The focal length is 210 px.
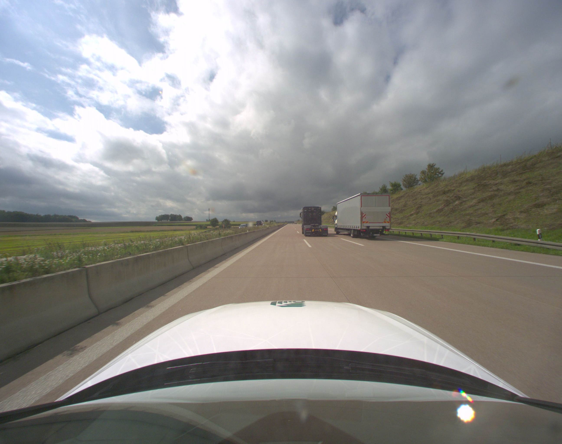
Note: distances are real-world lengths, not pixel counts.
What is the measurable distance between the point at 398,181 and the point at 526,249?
191 ft

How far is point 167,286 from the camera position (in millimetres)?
5253

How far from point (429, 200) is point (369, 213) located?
2294 cm

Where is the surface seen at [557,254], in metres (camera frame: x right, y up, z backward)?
(11.79, -1.44, -9.11)

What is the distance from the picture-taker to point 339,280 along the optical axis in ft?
18.1

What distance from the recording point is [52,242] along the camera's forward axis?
4.94 metres

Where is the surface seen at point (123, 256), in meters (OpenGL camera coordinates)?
(-3.42, -0.75, -4.46)

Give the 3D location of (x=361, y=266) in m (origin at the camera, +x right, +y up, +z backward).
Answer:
(2.59, -1.53, -7.15)

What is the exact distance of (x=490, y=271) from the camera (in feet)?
20.6

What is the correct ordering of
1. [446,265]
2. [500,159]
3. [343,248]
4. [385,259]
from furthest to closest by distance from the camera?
[500,159] → [343,248] → [385,259] → [446,265]

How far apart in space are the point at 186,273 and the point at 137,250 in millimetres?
1702

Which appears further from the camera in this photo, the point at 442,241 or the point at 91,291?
the point at 442,241

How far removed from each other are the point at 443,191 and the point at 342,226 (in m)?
19.8

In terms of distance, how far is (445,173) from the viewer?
4478cm

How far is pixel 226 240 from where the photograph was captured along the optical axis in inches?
449

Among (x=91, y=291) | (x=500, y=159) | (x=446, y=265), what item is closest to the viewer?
(x=91, y=291)

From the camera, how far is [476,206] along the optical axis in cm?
2189

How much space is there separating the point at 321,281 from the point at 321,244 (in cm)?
949

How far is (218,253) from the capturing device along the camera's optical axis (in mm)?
9716

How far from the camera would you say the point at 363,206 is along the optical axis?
17004 mm

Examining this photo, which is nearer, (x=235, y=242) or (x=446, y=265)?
(x=446, y=265)

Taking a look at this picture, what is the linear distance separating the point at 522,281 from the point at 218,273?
8.03m

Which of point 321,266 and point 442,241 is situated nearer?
point 321,266
